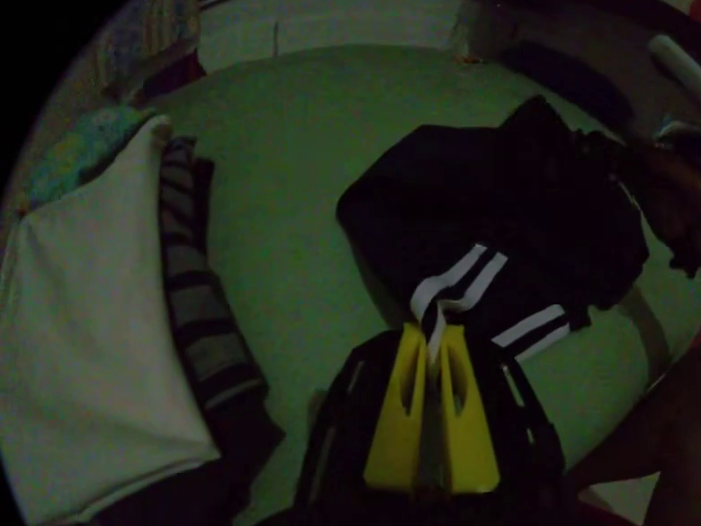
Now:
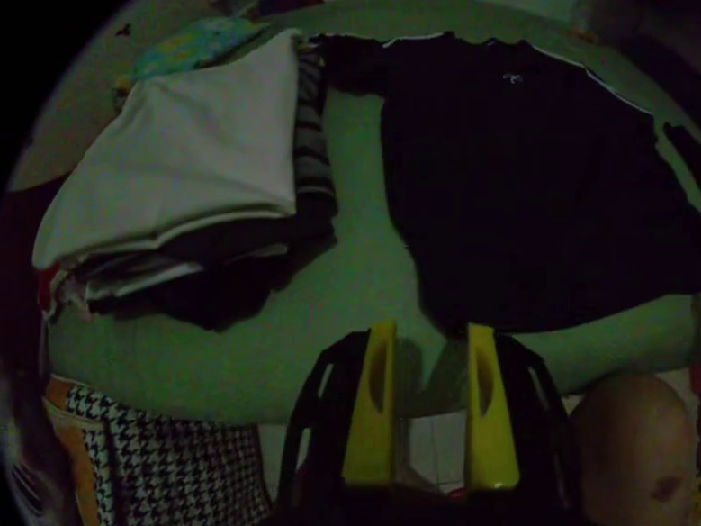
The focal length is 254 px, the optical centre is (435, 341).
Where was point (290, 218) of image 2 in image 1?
[214, 461]
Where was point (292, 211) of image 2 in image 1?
[214, 454]
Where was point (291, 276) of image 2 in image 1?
[249, 490]
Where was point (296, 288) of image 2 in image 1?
[262, 502]
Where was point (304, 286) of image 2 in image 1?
[271, 498]
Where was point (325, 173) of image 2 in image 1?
[235, 353]
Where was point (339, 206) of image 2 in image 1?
[270, 379]
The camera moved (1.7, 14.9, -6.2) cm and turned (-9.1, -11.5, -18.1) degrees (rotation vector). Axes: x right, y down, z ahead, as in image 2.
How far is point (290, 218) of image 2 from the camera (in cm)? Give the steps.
Same point in image 1: (214, 461)
Lens distortion: too large to triangulate
Depth ≈ 23.4 cm
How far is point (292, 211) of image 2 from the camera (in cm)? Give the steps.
Same point in image 1: (214, 454)
Lens distortion: too large to triangulate
Depth ≈ 22.8 cm
